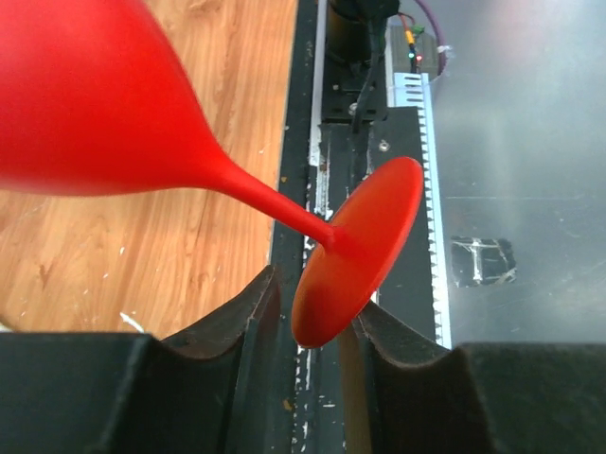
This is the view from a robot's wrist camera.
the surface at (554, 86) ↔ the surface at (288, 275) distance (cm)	36.2
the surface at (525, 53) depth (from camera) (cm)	42.6
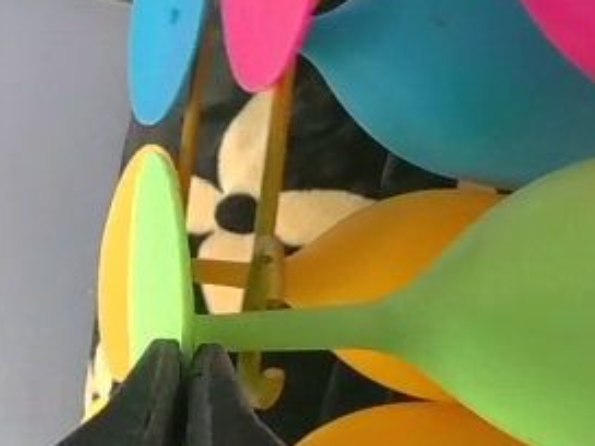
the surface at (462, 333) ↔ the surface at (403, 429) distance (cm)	14.9
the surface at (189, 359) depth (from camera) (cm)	14.2
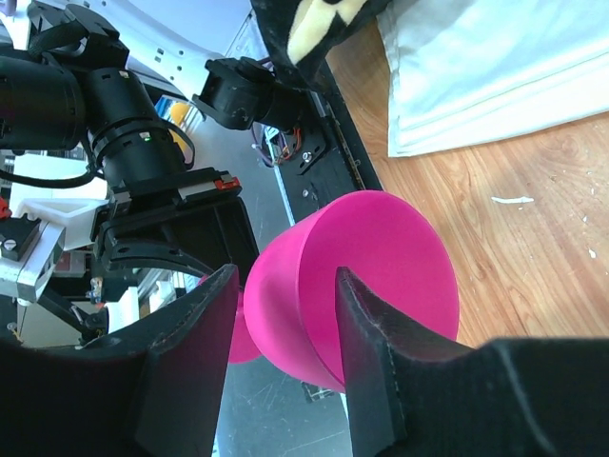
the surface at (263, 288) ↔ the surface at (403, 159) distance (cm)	28.4
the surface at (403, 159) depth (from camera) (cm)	40.6
